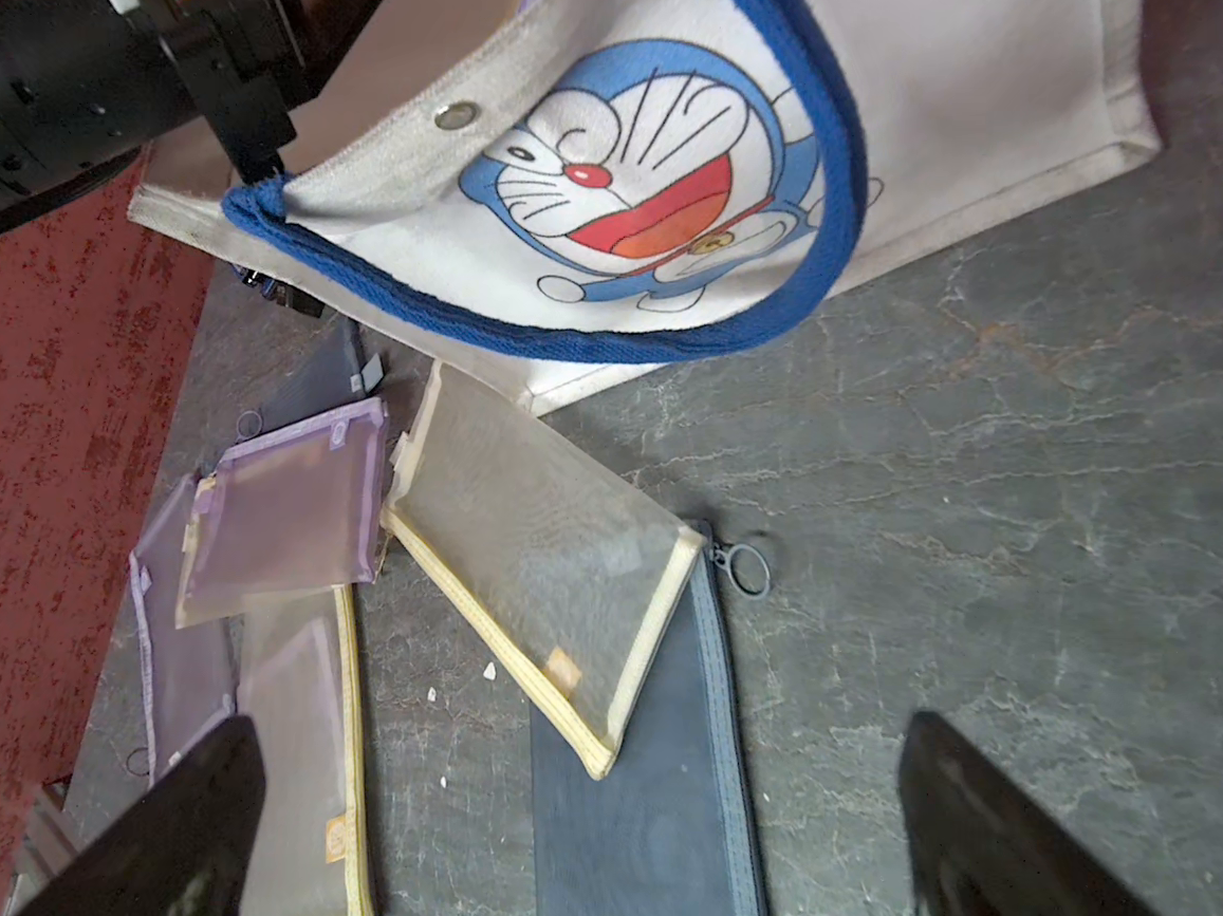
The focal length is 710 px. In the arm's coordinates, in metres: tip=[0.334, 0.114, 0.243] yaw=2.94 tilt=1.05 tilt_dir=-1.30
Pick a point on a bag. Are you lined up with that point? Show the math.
Bag: pixel (618, 128)
Spot straight below the gripper: (960, 728)
Error right in the picture ≈ -0.033 m
Error up in the picture ≈ 0.163 m
Picture right, in the arm's axes = (cos(yaw), sin(yaw)) = (cos(2.94), sin(2.94)) = (-0.980, 0.200)
Picture up, in the arm's axes = (-sin(yaw), cos(yaw)) = (-0.200, -0.980)
Move = error right × picture right + error up × picture up = -0.033 × (-0.980, 0.200) + 0.163 × (-0.200, -0.980) = (0.000, -0.166) m
Goal = tip + move = (0.334, 0.114) + (0.000, -0.166) = (0.334, -0.052) m
Length of the move = √(0.000² + (-0.166)²) = 0.166 m
Lined up (within 0.02 m)? 0.166 ≥ 0.02, so no
